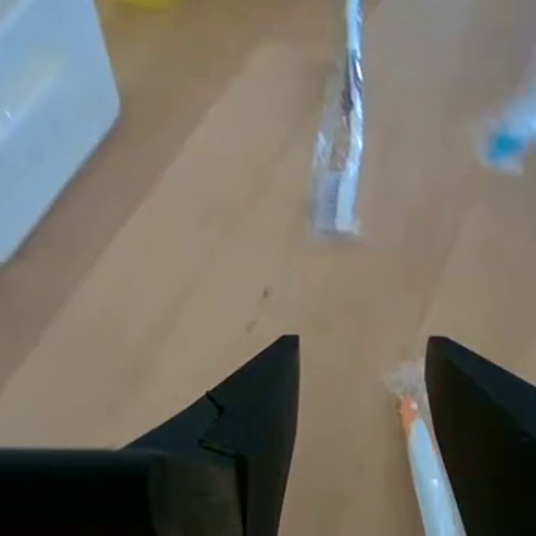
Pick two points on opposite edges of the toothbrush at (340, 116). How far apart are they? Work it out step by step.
Real size ≈ 2.0 cm
Opposite edges: (323, 116), (361, 118)
Size in the image = √((361 − 323)² + (118 − 116)²) = 38 px
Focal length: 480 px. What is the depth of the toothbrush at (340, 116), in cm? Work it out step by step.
Distance = focal length × real size / size in the image = 480 × 2.0 / 38 = 25.3 cm
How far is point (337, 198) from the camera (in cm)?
22.6
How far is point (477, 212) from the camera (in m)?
0.233
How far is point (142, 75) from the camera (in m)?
0.253
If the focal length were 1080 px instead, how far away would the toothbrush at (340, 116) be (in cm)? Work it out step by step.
Distance = focal length × real size / size in the image = 1080 × 2.0 / 38 = 56.8 cm
